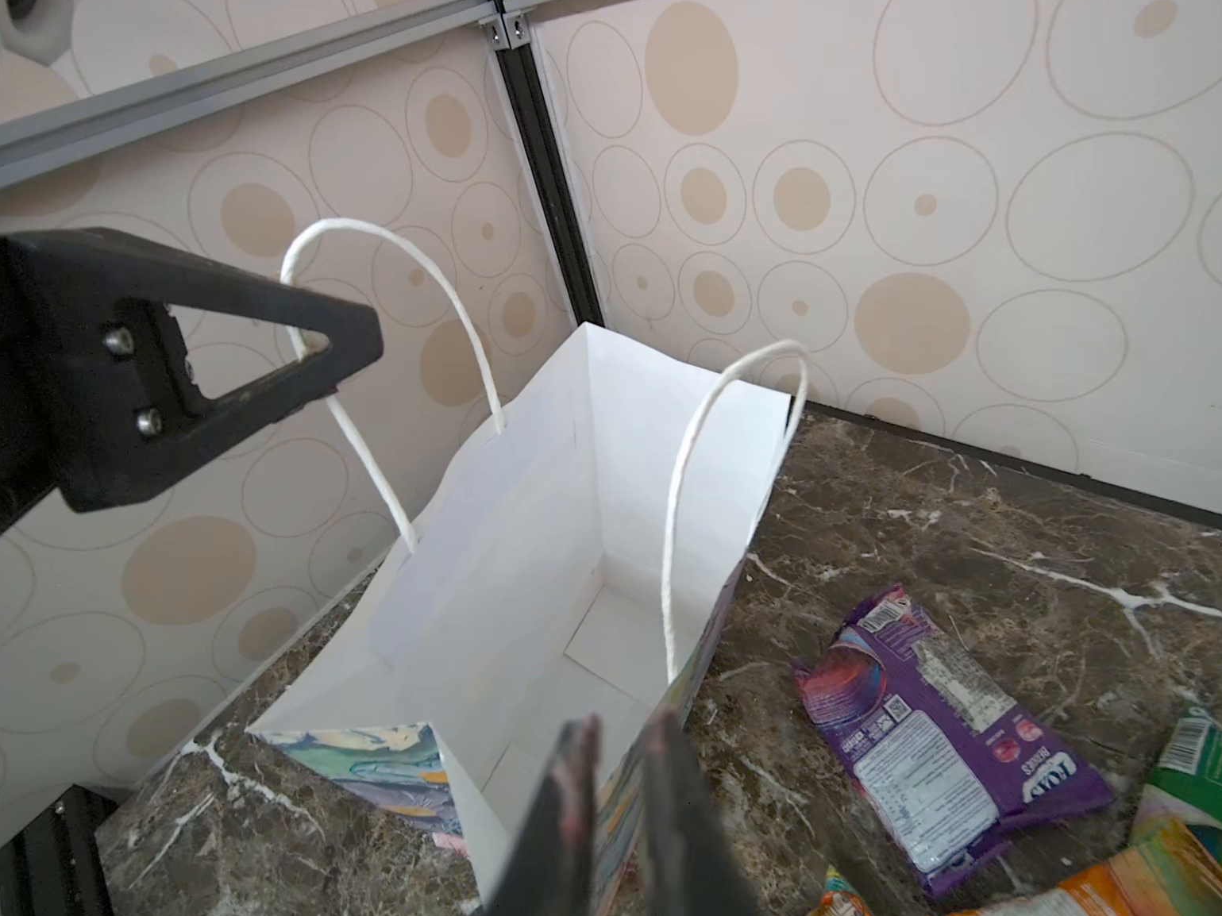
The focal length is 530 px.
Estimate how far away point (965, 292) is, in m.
0.480
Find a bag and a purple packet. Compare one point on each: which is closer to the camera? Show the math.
Bag: pixel (458, 629), depth ≈ 28.4 cm
Purple packet: pixel (961, 771), depth ≈ 31.9 cm
Comparison: 28.4 < 31.9
Closer: bag
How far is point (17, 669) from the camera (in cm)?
43.9
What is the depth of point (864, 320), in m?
0.558
